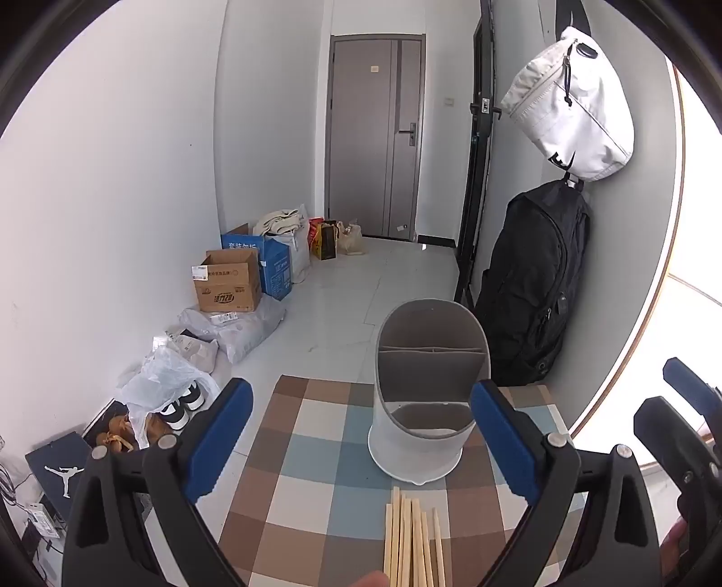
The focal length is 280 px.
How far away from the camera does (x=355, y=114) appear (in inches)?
80.14

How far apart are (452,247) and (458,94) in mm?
1432

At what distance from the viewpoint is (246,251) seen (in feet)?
3.780

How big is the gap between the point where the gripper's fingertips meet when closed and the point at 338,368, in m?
0.943

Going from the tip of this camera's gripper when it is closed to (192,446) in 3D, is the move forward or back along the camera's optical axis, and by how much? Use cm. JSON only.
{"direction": "back", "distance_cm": 6.8}

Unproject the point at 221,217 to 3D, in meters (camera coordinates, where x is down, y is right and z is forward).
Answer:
(-0.454, -0.701, 1.229)

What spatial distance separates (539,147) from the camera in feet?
1.101

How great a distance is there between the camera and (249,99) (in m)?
1.133

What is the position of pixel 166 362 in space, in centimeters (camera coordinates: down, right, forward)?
(17.8, -62.7, 73.0)

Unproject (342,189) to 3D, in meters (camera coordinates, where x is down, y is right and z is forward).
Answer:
(-1.106, -0.168, 2.434)

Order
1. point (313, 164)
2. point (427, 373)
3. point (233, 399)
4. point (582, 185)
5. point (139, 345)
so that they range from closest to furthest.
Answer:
1. point (233, 399)
2. point (427, 373)
3. point (582, 185)
4. point (139, 345)
5. point (313, 164)

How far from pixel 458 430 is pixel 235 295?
104.5 cm

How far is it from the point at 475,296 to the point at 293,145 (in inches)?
65.31

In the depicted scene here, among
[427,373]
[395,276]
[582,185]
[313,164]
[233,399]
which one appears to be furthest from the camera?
[313,164]

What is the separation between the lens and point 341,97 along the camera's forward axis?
196.7 cm

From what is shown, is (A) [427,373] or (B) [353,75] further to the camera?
(B) [353,75]

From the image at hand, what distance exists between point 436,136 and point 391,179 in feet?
1.898

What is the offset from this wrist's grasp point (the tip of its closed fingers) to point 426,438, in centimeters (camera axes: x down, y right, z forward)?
(7.8, 5.7, 8.7)

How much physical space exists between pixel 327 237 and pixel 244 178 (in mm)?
762

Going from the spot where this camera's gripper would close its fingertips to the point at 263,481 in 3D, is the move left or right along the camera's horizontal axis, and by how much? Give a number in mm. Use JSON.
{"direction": "left", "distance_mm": 110}

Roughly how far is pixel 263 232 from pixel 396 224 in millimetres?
1457

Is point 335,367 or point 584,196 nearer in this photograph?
point 584,196

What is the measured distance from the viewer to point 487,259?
1.229m

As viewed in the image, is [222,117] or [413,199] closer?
[222,117]

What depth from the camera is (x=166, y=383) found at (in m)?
0.707

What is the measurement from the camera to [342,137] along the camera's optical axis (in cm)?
217.3

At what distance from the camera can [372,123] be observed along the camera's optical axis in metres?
2.052
